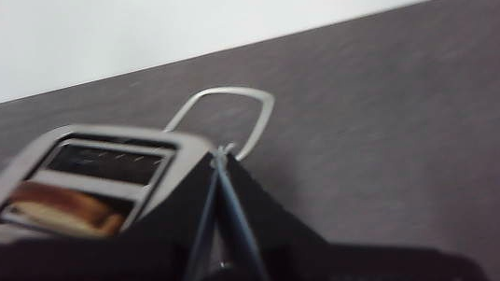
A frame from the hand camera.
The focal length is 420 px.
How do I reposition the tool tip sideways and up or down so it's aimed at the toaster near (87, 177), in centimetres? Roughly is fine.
Left 14 cm, down 18 cm
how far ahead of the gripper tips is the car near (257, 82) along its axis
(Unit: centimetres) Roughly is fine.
No car visible
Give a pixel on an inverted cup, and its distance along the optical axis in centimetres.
Inverted cup not visible
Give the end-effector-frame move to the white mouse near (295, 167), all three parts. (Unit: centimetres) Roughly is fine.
Not in this picture
